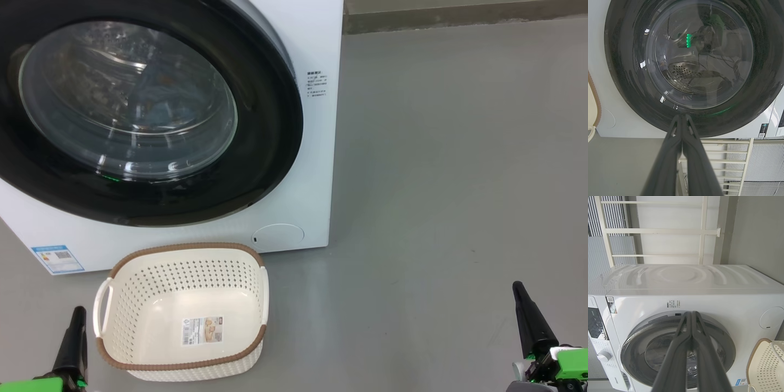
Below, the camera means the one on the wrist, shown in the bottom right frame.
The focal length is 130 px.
Depth of the surface at 590,222 from the viewer? In centimeters, please. approximately 105.1 cm
distance from camera to the surface at 716,209? In centimeters, please. approximately 107.9 cm
What's the 3D distance the white railing at 660,231 to the surface at 744,219? In centimeters, please. approximately 62.2 cm
Tell which is farther away: the surface at 744,219 or the white railing at 660,231. the white railing at 660,231
How far does the camera sit from the surface at 590,255? In centimeters, please. approximately 115.2 cm
How far away does the surface at 703,218 sit from the point where this was shot? In centimeters, please. approximately 102.2 cm
